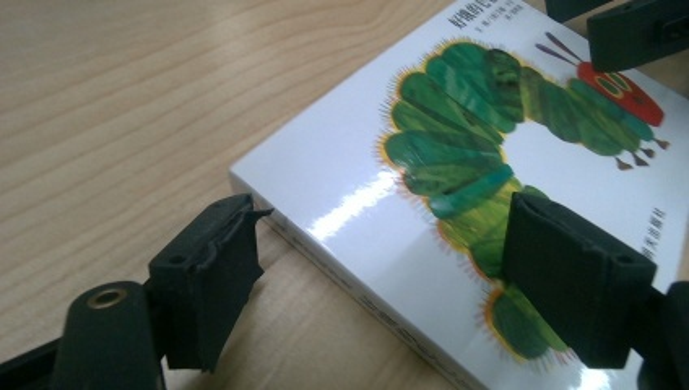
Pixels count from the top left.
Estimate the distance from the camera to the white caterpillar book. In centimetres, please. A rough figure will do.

11 centimeters

